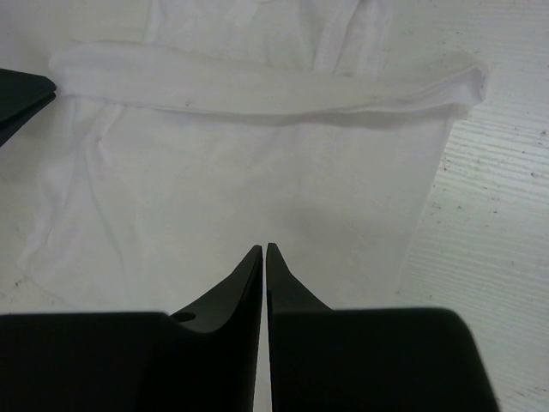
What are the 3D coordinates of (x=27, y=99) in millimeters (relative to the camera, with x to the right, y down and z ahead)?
(-201, -88, 270)

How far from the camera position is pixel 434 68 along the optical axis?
0.669 feet

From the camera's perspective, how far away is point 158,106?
0.274 m

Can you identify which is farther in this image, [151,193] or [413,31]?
[151,193]

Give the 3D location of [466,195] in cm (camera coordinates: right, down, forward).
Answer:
(11.3, -0.8, 20.0)

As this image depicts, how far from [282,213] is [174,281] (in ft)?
0.355

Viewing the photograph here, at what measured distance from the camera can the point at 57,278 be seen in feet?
1.044

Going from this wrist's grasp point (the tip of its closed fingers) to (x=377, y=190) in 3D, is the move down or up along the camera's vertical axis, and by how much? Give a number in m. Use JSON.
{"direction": "up", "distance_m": 0.031}

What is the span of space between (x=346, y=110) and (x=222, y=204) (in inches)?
4.41

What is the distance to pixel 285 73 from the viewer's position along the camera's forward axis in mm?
236

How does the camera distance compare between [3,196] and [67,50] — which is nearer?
[67,50]

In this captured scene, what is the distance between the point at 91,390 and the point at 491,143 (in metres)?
0.224

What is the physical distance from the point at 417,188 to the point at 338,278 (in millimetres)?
77

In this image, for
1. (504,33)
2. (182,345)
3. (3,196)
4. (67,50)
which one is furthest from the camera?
(3,196)

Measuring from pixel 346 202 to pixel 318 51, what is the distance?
0.104 metres

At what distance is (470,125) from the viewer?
0.198 metres

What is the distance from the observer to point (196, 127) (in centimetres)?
26.2

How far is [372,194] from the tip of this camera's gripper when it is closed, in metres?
0.101

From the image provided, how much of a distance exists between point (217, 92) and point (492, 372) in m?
0.260

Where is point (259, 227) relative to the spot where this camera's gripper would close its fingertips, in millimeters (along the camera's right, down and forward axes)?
(-7, -6, 97)

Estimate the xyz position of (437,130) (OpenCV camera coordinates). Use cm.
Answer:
(9.9, -4.8, 20.4)

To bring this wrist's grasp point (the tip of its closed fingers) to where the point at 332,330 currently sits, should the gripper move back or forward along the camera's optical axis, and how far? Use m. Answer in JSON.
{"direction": "back", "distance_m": 0.117}

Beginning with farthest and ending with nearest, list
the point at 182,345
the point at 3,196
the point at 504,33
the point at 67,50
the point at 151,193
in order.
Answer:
the point at 3,196 > the point at 67,50 > the point at 151,193 > the point at 504,33 > the point at 182,345

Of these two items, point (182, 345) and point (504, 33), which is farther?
point (504, 33)

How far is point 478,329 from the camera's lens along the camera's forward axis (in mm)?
199

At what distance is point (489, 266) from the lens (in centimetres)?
19.6

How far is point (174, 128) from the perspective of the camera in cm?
26.9
